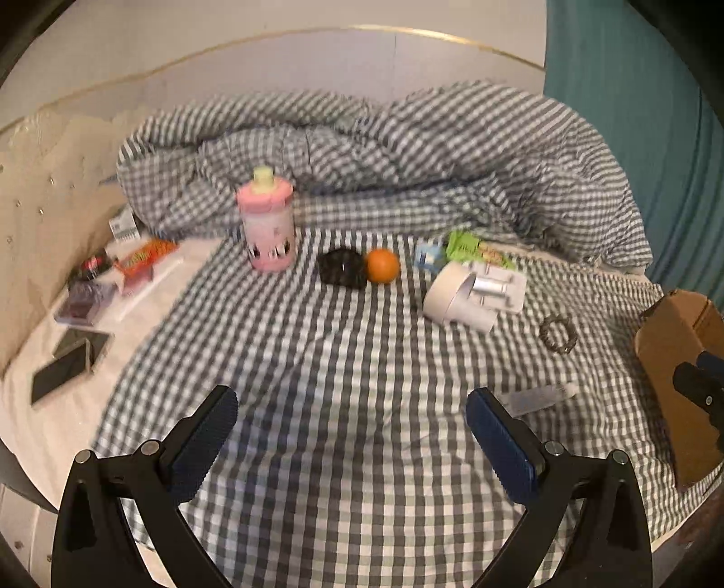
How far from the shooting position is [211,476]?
0.670ft

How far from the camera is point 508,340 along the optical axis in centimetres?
33.6

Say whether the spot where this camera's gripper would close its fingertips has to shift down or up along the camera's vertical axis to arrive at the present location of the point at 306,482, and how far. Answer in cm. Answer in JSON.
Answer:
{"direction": "down", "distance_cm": 11.8}

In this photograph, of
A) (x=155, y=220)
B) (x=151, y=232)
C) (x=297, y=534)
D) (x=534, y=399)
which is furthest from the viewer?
(x=151, y=232)

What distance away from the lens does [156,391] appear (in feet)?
0.834

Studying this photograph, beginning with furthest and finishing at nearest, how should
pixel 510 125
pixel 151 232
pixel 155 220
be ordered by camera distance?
pixel 151 232 → pixel 155 220 → pixel 510 125

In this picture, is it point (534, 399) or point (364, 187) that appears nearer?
point (534, 399)

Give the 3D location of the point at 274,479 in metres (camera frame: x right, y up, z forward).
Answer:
(-0.069, -0.153, 0.211)

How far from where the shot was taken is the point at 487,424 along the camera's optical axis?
0.089 meters

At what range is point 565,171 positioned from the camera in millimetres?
367

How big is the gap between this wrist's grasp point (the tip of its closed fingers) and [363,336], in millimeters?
207

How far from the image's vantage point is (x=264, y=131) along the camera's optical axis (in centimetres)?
43.5

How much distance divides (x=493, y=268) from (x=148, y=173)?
0.619 meters

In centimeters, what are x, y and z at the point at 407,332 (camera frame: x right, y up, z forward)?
(7.0, -2.8, 34.5)

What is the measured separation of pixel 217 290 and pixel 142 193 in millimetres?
277

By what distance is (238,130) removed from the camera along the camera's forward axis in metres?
0.425

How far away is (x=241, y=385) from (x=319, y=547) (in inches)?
7.40

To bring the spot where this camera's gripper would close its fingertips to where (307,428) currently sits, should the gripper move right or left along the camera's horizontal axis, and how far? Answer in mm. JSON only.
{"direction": "left", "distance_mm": 43}

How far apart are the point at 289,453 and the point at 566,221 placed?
0.584m

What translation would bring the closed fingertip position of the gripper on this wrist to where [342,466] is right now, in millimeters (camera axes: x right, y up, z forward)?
(-8, -107, 94)

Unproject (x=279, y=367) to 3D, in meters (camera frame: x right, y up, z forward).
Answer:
(-0.081, -0.065, 0.304)

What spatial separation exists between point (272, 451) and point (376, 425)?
10.5 cm

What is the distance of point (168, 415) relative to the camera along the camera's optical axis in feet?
0.783

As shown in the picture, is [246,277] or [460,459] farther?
[246,277]

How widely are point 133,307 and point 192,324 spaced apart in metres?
0.158

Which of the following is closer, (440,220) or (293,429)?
(293,429)

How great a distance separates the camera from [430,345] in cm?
32.9
